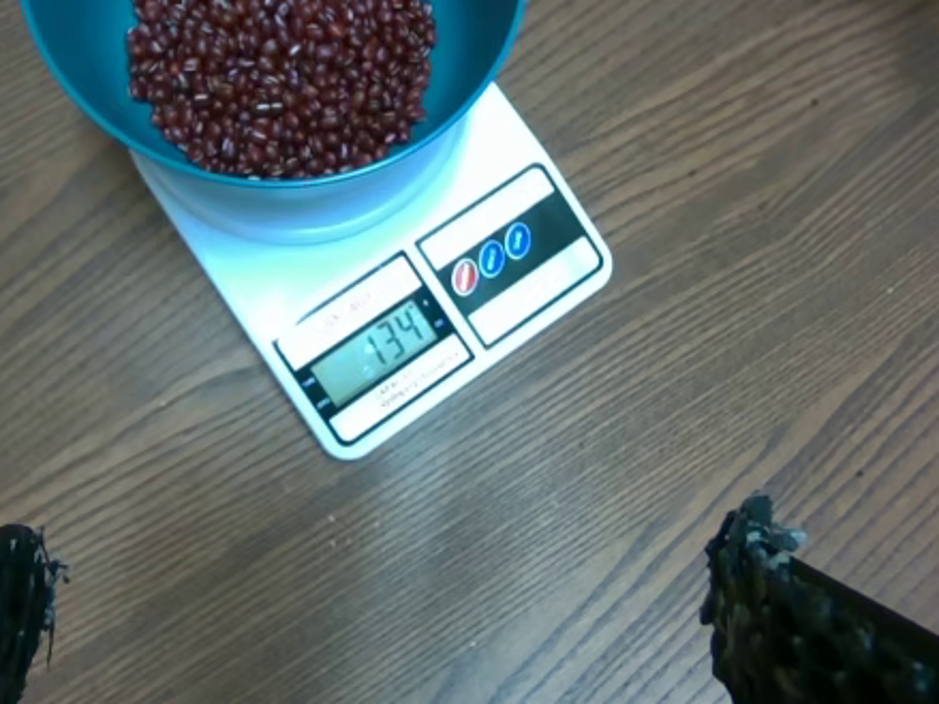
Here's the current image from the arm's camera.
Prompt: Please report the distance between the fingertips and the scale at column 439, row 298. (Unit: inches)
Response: 8.2 in.

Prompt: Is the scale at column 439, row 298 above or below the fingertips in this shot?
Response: In the shot, the scale at column 439, row 298 is above the fingertips.

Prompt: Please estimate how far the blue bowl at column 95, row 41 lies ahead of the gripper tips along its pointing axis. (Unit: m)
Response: The blue bowl at column 95, row 41: 0.202 m.

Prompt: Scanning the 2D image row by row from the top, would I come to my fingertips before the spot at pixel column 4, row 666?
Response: Yes.

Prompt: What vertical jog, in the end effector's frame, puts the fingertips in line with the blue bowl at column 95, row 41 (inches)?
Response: Move 2.1 in up.

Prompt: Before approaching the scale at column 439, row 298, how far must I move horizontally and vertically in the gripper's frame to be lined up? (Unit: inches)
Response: Move 0.9 in to the right and 2.0 in down.

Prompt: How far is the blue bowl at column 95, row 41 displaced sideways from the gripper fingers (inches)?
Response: Close to 4.2 in to the left.

